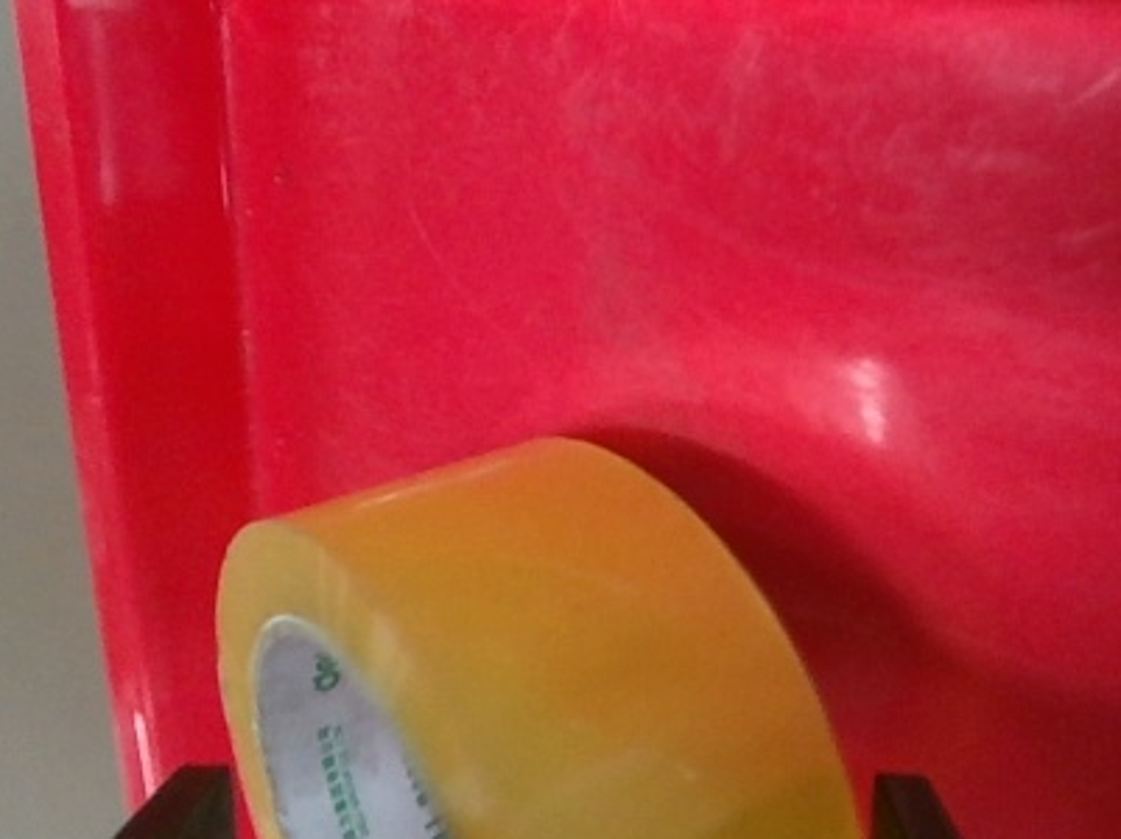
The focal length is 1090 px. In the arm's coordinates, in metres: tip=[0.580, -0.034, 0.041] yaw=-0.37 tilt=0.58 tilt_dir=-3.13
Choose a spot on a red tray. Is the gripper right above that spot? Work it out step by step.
Red tray: pixel (974, 149)
Where the gripper would land: (694, 666)
Offset right in the image ~ 0.043 m
Offset up in the image ~ 0.094 m
Image right, in the arm's axes = (cos(yaw), sin(yaw)) = (cos(-0.37), sin(-0.37)) = (0.932, -0.362)
Image up, in the arm's axes = (-sin(yaw), cos(yaw)) = (0.362, 0.932)
Move = offset right * image right + offset up * image up = 0.043 * (0.932, -0.362) + 0.094 * (0.362, 0.932) = (0.074, 0.072) m
Target = tip + move = (0.580, -0.034) + (0.074, 0.072) = (0.654, 0.038) m
Distance to move = sqrt(0.074**2 + 0.072**2) = 0.103 m
Lined up (within 0.02 m)? 0.103 >= 0.02, so no
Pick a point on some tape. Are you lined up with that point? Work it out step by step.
Tape: pixel (538, 764)
Where the gripper would land: (694, 666)
Offset right in the image ~ 0.015 m, ignoring height (the point only appears left of the landing spot because of the viewpoint)
Offset up in the image ~ 0.030 m, ignoring height (the point only appears below the landing spot because of the viewpoint)
Image right, in the arm's axes = (cos(yaw), sin(yaw)) = (cos(-0.37), sin(-0.37)) = (0.932, -0.362)
Image up, in the arm's axes = (-sin(yaw), cos(yaw)) = (0.362, 0.932)
Move = offset right * image right + offset up * image up = 0.015 * (0.932, -0.362) + 0.030 * (0.362, 0.932) = (0.025, 0.023) m
Target = tip + move = (0.580, -0.034) + (0.025, 0.023) = (0.605, -0.011) m
Distance to move = sqrt(0.025**2 + 0.023**2) = 0.034 m
Lined up (within 0.02 m)? 0.034 >= 0.02, so no
